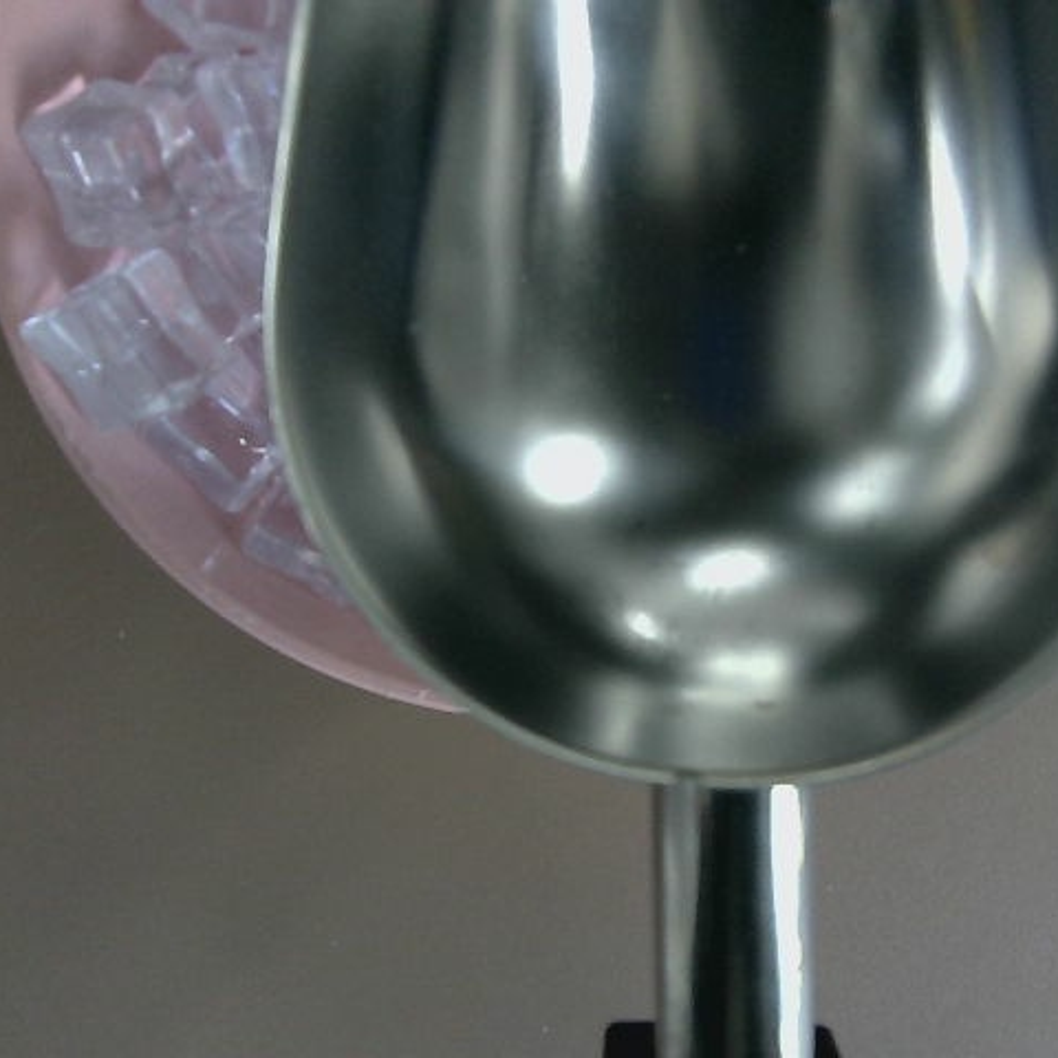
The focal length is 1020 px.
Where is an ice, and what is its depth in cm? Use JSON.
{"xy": [131, 347], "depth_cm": 19.1}
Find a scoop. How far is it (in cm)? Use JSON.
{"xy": [743, 364], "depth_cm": 11.8}
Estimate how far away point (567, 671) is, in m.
0.11
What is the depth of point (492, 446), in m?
0.12
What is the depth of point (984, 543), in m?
0.12
